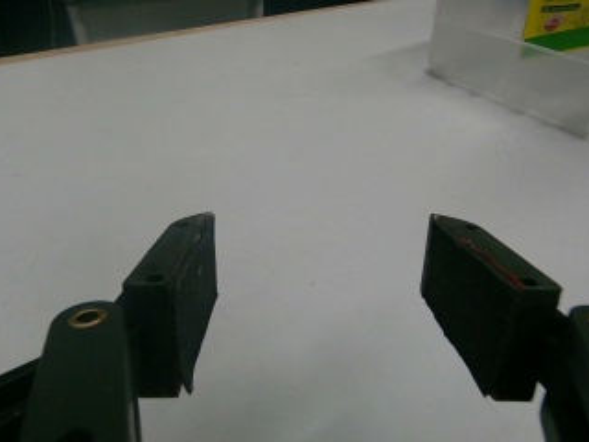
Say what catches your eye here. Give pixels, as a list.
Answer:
- clear container (571, 91)

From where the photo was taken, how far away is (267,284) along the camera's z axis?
7.43 inches

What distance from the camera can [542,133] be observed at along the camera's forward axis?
31.8cm

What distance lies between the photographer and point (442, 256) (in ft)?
0.307

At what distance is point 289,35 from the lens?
44.4 cm

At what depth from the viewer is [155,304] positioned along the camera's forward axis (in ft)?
0.226

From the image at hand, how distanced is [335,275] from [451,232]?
10.8 cm

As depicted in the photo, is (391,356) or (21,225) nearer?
(391,356)

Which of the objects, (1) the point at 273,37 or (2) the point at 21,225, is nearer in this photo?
(2) the point at 21,225

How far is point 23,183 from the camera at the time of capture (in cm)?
22.9

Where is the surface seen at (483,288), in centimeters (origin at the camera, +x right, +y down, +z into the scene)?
(3.7, 1.3, 7.9)

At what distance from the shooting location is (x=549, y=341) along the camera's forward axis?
7.1 centimetres

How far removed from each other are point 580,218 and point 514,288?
0.217 meters

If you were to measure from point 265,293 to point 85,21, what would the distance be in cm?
166.9

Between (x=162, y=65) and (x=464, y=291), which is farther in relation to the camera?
(x=162, y=65)

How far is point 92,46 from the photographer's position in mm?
390

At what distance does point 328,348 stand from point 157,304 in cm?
11.1

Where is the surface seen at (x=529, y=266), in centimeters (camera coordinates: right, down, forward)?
(4.4, 0.9, 7.7)
